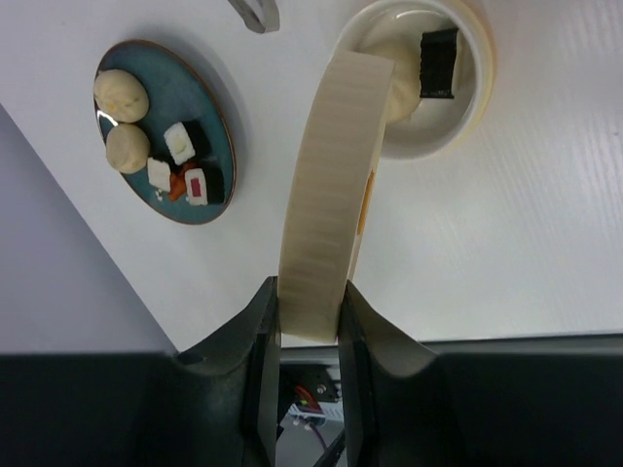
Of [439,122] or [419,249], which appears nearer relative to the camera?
[439,122]

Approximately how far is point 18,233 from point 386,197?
634mm

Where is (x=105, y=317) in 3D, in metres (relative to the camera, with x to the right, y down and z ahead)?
(-0.400, 0.152, 0.721)

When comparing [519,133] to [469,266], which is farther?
[469,266]

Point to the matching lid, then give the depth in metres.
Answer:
[330, 195], 0.107 metres

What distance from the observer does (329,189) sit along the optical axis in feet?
0.351

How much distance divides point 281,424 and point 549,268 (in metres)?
0.563

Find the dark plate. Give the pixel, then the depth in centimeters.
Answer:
(209,117), 40.4 centimeters

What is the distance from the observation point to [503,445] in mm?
30

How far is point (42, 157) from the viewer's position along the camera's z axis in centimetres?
64.4

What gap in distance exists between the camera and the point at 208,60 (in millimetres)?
388

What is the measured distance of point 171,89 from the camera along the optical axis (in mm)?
416

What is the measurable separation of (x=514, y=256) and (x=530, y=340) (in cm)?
9.8

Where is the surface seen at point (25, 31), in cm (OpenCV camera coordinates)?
(-38.4, -27.3, 50.0)

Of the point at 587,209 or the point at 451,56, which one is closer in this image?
the point at 451,56

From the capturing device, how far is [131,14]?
15.91 inches

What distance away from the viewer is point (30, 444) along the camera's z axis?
0.096ft

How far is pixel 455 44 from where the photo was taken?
0.232 meters

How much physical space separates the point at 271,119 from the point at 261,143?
3.2 centimetres
